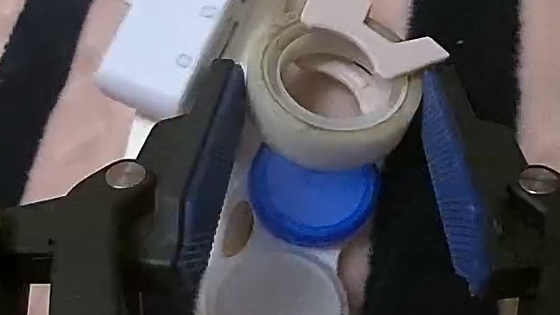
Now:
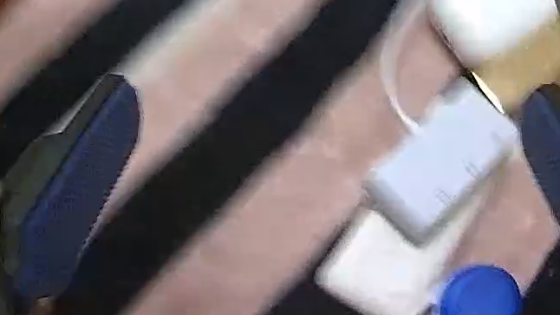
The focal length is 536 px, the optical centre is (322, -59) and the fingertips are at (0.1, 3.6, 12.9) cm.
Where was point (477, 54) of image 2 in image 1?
out of view
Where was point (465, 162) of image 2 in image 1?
[201, 10]
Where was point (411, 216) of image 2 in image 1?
[155, 98]
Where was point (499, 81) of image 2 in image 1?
out of view
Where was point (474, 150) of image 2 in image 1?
out of view
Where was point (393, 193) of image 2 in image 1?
[124, 81]
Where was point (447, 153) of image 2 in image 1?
[176, 9]
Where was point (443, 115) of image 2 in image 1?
out of view
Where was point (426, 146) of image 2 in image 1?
[145, 9]
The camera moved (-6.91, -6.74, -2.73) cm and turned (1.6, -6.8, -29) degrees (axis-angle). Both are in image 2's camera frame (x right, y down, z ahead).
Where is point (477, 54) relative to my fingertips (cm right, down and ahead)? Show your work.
Same point in image 1: out of view, so can't triangulate
Estimated depth ≈ 20.4 cm
Right of the camera ≈ 6.2 cm
Down from the camera ≈ 4.5 cm
Offset = (right, down, depth) - fingertips = (6.2, 4.5, 20.4) - (0.1, 3.6, 12.9) = (6.1, 0.9, 7.5) cm
If I closed now, would that point be between the fingertips? no
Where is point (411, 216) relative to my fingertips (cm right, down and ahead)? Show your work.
Same point in image 1: (155, 98)
Lens distortion: too large to triangulate
Estimated depth ≈ 14.9 cm
Right of the camera ≈ 2.8 cm
Down from the camera ≈ 8.5 cm
Offset = (right, down, depth) - fingertips = (2.8, 8.5, 14.9) - (0.1, 3.6, 12.9) = (2.7, 4.9, 2.0) cm
If I closed now, would that point be between the fingertips? no
